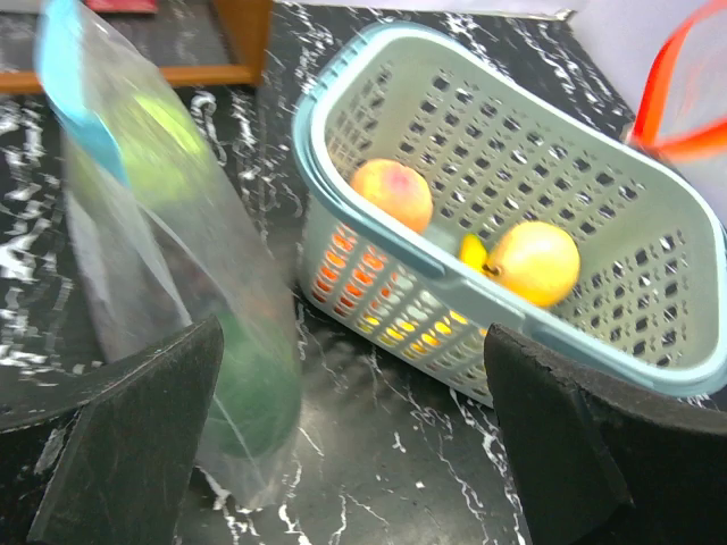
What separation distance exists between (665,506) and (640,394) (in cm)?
2.8

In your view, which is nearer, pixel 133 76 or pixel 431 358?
pixel 133 76

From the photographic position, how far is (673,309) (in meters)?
0.305

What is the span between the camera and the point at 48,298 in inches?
13.03

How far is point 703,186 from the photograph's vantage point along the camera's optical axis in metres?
0.674

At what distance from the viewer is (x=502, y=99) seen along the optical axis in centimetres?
34.8

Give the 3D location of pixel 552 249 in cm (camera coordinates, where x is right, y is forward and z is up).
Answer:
(16.4, 36.8, 2.2)

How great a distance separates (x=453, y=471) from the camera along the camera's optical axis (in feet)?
1.164

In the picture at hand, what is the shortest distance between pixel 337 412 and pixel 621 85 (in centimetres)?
75.1

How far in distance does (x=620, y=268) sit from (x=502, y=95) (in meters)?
0.177

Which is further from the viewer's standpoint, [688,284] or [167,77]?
[167,77]

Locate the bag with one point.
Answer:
(170, 261)

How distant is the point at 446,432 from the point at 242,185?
0.957 feet

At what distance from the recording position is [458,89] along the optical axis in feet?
1.164

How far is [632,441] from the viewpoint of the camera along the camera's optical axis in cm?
6.8

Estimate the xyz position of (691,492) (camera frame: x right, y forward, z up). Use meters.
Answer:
(0.044, 0.057, -0.028)

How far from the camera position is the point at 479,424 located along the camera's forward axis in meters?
0.381
